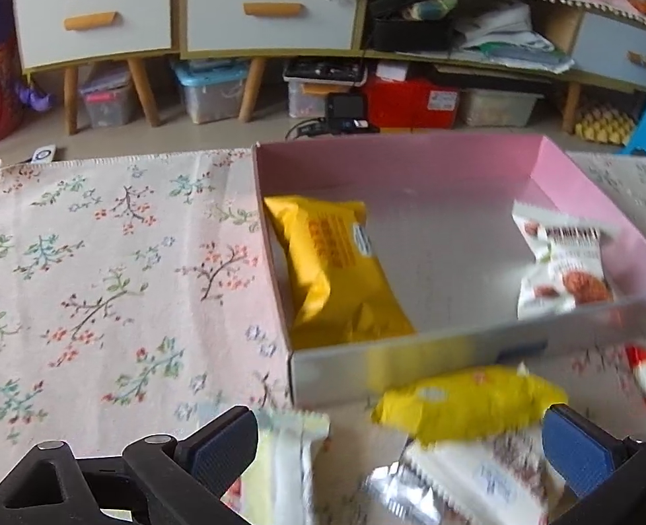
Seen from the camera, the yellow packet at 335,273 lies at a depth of 25 centimetres.
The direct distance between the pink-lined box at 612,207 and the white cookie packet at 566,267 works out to 9 centimetres.
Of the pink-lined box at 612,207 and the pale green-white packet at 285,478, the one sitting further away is the pink-lined box.
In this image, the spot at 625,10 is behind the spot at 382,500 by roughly 73 centimetres.
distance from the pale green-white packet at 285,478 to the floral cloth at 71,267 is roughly 22 centimetres
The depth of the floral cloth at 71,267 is 31 centimetres.
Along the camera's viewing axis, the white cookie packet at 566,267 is 27 centimetres out.
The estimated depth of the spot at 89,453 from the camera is 22 centimetres.
